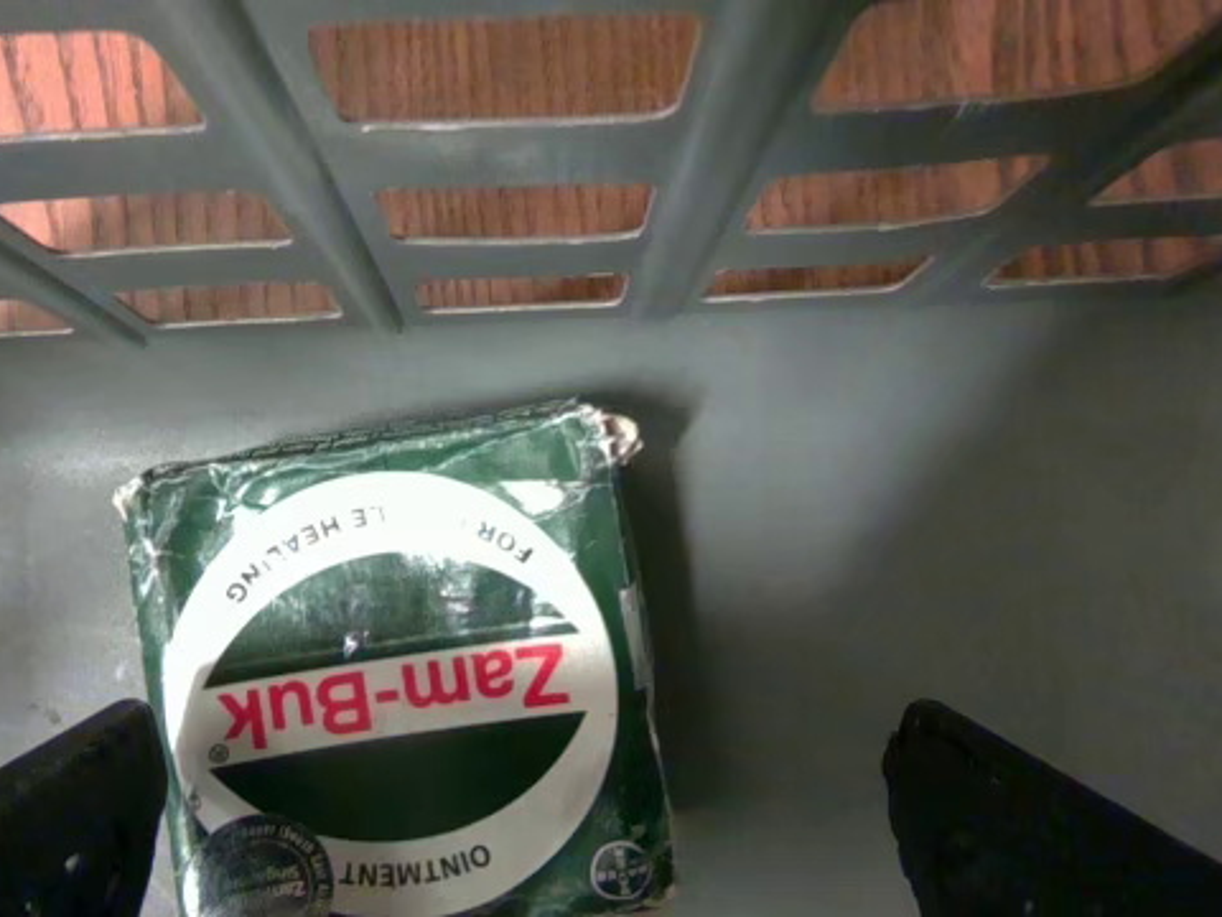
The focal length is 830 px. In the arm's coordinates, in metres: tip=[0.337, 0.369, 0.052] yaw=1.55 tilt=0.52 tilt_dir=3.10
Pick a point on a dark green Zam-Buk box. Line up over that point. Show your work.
Dark green Zam-Buk box: pixel (400, 673)
Where the gripper would land: (509, 739)
Error right in the image ≈ -0.013 m
Error up in the image ≈ 0.008 m
Image right, in the arm's axes = (cos(yaw), sin(yaw)) = (cos(1.55), sin(1.55)) = (0.021, 1.000)
Image up, in the arm's axes = (-sin(yaw), cos(yaw)) = (-1.000, 0.021)
Move = error right × image right + error up × image up = -0.013 × (0.021, 1.000) + 0.008 × (-1.000, 0.021) = (-0.008, -0.013) m
Goal = tip + move = (0.337, 0.369) + (-0.008, -0.013) = (0.329, 0.356) m
Length of the move = √((-0.008)² + (-0.013)²) = 0.015 m
Already lined up (within 0.02 m)? 0.015 < 0.02, so yes
